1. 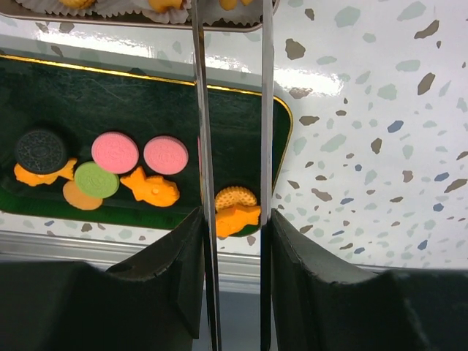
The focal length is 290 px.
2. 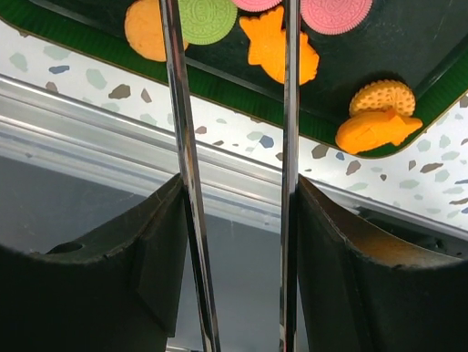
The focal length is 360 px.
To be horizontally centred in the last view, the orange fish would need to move left.
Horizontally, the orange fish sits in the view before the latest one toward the left.
